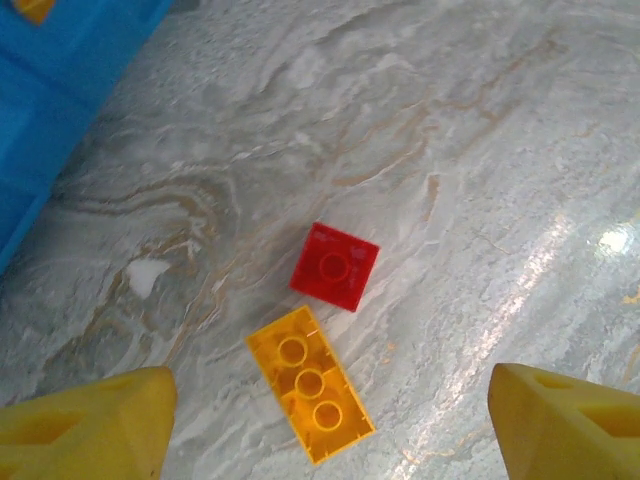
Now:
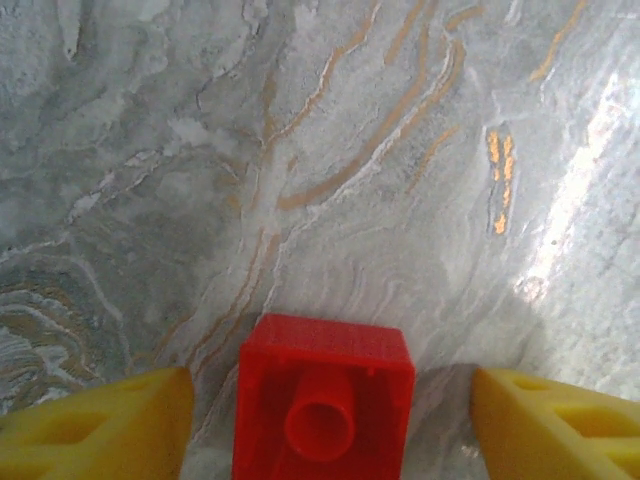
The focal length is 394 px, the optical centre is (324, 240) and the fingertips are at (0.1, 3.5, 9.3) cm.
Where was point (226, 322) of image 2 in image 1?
[293, 229]
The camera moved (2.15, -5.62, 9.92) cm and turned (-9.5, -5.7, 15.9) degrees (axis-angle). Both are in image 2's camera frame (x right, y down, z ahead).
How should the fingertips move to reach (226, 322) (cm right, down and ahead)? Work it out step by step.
Same point in image 1: (293, 229)
Lens distortion: small
With the camera's turn undone = (293, 229) rotated by (9.5, 5.7, -15.9) degrees = (321, 167)
Disparity in y = 167 − 322 = -155 px
Pixels from centre = 167 − 240 = -73 px
Depth = (focal length × move down − pixels from centre × move ahead) ÷ disparity = (394 × (-5.62) − (-73) × 9.92) ÷ (-155) = (-2214.28 − (-724.16)) ÷ (-155) = -1490.12 ÷ (-155) = 9.6 cm
Right of the camera = (x − centre x) × depth ÷ focal length = (226 − 324) × 9.6 ÷ 394 = -2.4 cm
Down from the camera = (y − centre y) × depth ÷ focal length = (322 − 240) × 9.6 ÷ 394 = 2.0 cm
Offset = (right, down, depth) − fingertips = (-2.4, 2.0, 9.6) − (0.1, 3.5, 9.3) = (-2.5, -1.5, 0.3) cm
Is that point where the fingertips would close? maybe
